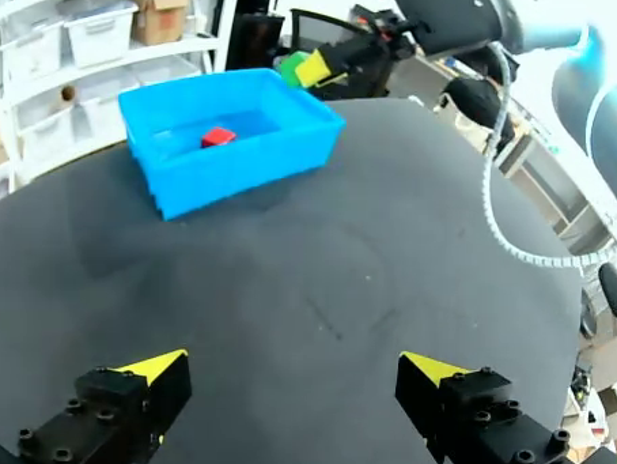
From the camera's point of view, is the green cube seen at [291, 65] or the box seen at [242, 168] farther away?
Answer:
box
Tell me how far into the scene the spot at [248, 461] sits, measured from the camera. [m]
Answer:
0.150
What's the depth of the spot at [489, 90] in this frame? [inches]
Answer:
52.0
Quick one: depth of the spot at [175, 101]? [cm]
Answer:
31.6
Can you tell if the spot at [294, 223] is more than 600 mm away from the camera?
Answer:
Nope.
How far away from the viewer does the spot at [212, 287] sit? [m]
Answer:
0.228
